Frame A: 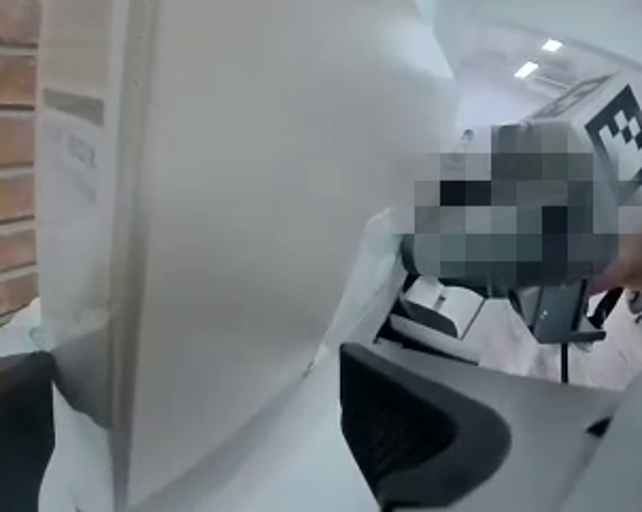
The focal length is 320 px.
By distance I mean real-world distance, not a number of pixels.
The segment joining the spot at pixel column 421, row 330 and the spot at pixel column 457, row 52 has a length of 95.9 in.
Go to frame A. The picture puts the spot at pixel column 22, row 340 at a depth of 8.8 in.
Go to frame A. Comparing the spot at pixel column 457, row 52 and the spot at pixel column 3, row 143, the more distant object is the spot at pixel column 457, row 52.
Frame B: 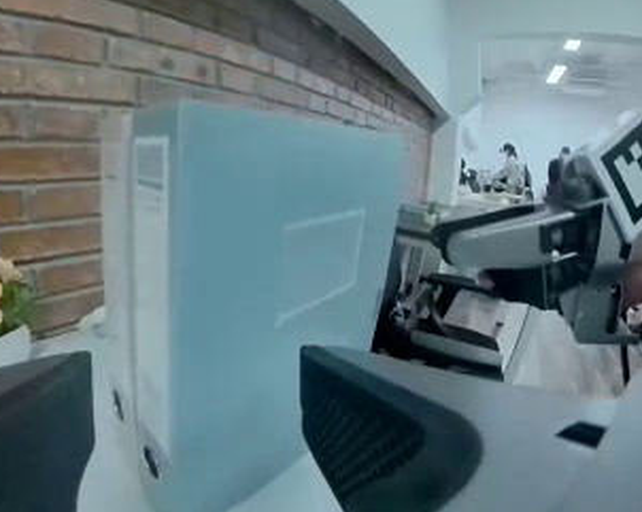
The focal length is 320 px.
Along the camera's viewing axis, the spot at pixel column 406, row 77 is 55.3 in out.
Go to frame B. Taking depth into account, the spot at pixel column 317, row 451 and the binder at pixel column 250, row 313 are 4.2 in apart.
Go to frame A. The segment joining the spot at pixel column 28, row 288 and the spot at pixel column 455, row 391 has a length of 15.6 in.
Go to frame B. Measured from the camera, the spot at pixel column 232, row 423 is 8.4 in away.
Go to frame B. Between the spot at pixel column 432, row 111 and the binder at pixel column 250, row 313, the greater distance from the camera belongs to the spot at pixel column 432, row 111.
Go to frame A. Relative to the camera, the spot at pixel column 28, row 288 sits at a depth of 10.4 in.
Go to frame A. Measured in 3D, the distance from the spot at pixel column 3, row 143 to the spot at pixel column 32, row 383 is 10.8 in.
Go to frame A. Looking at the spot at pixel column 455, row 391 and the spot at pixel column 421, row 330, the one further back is the spot at pixel column 421, row 330.
